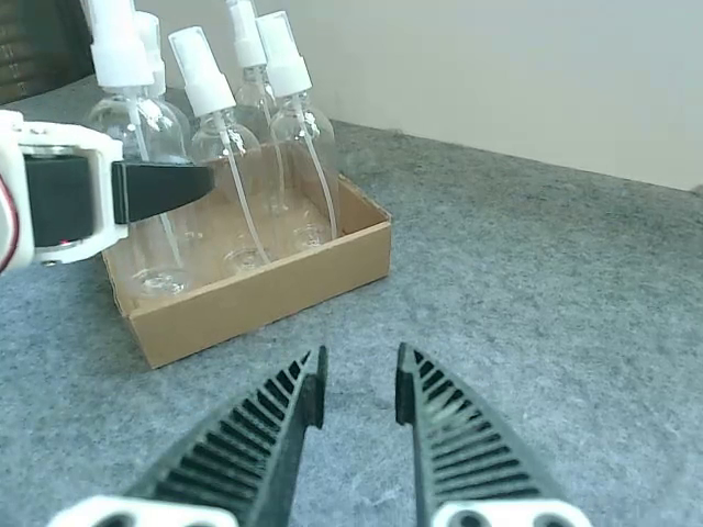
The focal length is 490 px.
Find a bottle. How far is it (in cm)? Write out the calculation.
Pixel: (301, 131)
Endpoints: (271, 133), (330, 126)
Size in the image = √((330 − 271)² + (133 − 126)²) = 59 px
Physical size ≈ 3.5 cm
Distance = focal length × physical size / size in the image = 490 × 3.5 / 59 = 29.1 cm
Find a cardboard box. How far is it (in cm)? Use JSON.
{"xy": [174, 328], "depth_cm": 25.4}
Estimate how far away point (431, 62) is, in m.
0.44
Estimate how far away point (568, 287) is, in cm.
30.8
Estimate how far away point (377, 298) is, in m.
0.30
